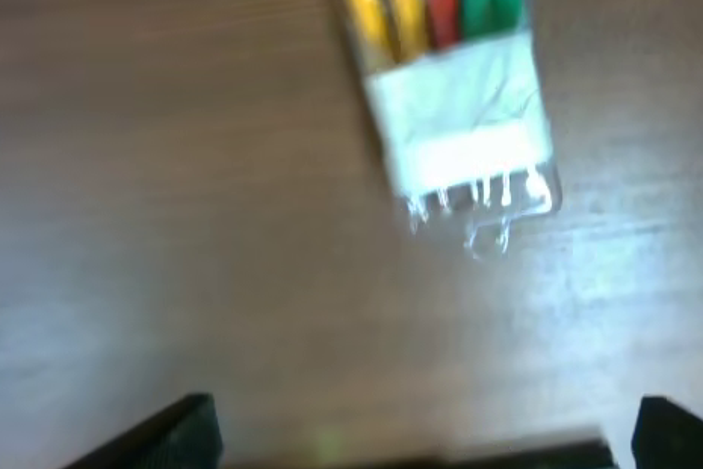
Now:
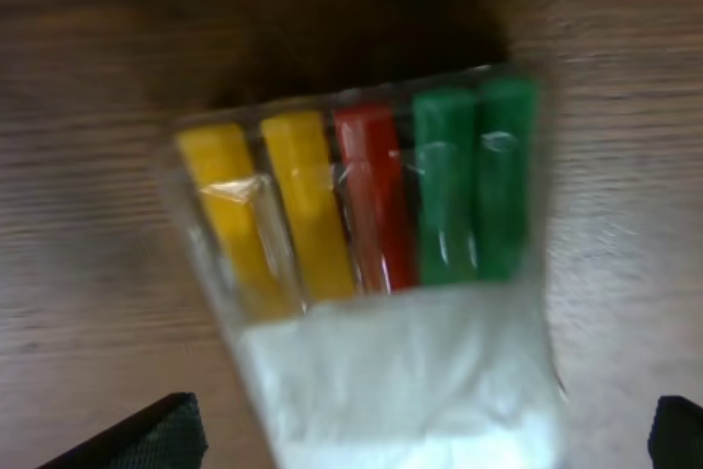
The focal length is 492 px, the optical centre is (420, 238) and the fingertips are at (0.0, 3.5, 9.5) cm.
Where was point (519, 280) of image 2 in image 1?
[518, 31]
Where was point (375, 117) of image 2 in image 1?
out of view
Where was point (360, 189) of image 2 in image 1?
out of view
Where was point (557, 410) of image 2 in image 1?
[545, 114]
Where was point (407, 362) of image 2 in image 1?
[465, 85]
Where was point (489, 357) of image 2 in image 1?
[506, 79]
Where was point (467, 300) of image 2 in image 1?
[493, 45]
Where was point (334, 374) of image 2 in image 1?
[429, 97]
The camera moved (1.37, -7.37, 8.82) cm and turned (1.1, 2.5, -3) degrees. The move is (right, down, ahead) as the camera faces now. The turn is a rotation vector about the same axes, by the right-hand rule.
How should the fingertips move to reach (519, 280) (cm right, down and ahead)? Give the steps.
In image 1: (518, 31)
Lens distortion: small
Corrected for the turn = (518, 31) rotated by (-1.1, -2.5, 3) degrees = (505, 48)
Shift in y = 48 − 280 = -232 px
Pixels from centre = 48 − 238 = -190 px
Depth = (focal length × move down − pixels from centre × move ahead) / shift = (492 × (-7.37) − (-190) × 8.82) / (-232) = (-3626.04 − (-1675.8)) / (-232) = -1950.24 / (-232) = 8.4 cm
Right of the camera = (x − centre x) × depth / focal length = (519 − 420) × 8.4 / 492 = 1.7 cm
Down from the camera = (y − centre y) × depth / focal length = (280 − 238) × 8.4 / 492 = 0.7 cm
Offset = (right, down, depth) − fingertips = (1.7, 0.7, 8.4) − (0.0, 3.5, 9.5) = (1.7, -2.8, -1.1) cm
Would the fingertips close on that exact spot? no
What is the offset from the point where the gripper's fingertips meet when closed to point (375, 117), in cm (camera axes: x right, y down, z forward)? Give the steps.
In image 1: out of view, so can't triangulate
Estimated depth ≈ 8.5 cm
Right of the camera = (x − centre x) × depth / focal length = (375 − 420) × 8.5 / 492 = -0.8 cm
Down from the camera = (y − centre y) × depth / focal length = (117 − 238) × 8.5 / 492 = -2.1 cm
Offset = (right, down, depth) − fingertips = (-0.8, -2.1, 8.5) − (0.0, 3.5, 9.5) = (-0.8, -5.6, -1.0) cm
Would the fingertips close on that exact spot? no
